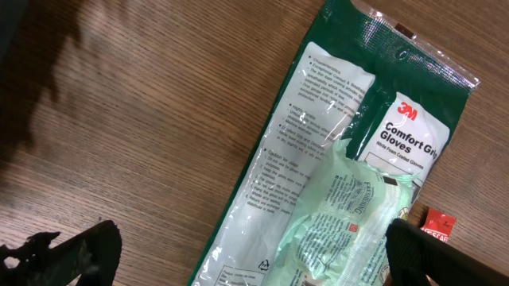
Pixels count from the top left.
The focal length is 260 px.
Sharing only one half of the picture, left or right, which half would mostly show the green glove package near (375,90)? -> right
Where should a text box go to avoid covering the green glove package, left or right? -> left
